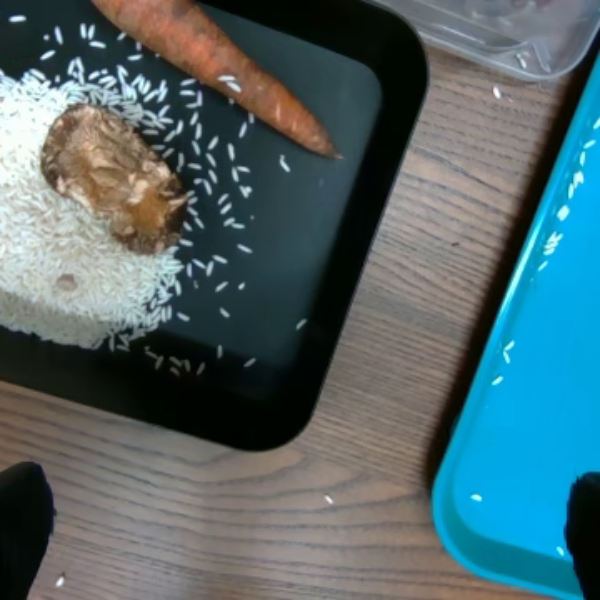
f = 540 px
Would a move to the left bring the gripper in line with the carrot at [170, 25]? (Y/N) Y.
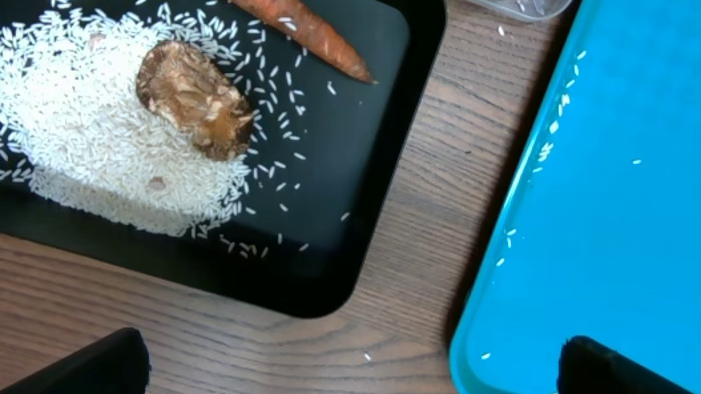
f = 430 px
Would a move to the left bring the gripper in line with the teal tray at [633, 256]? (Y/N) N.
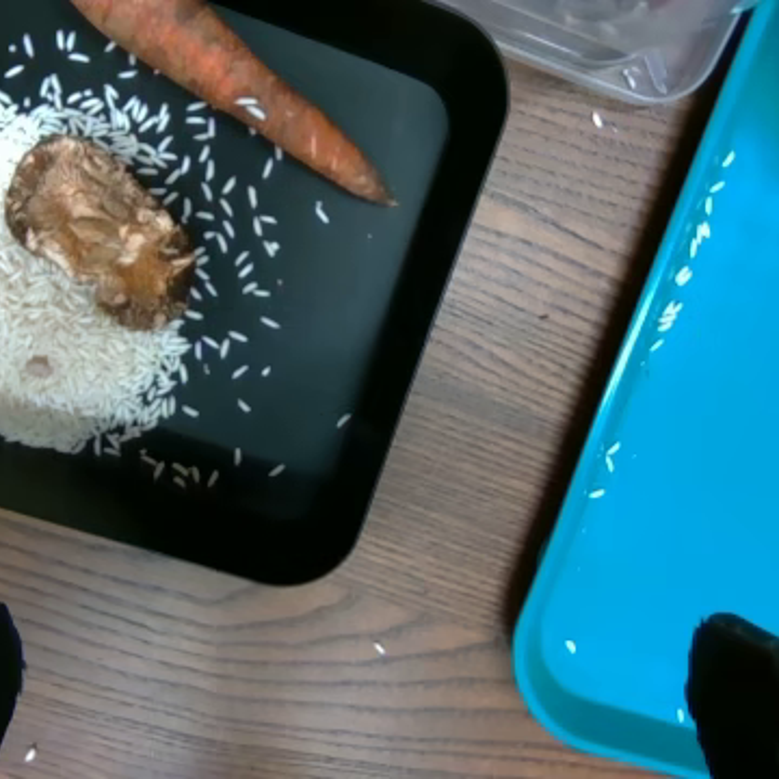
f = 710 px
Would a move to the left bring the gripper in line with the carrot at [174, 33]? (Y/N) Y.
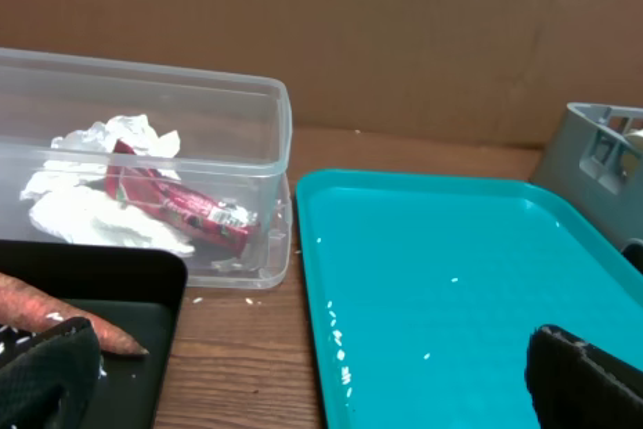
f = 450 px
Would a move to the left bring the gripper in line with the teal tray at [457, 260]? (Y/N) N.
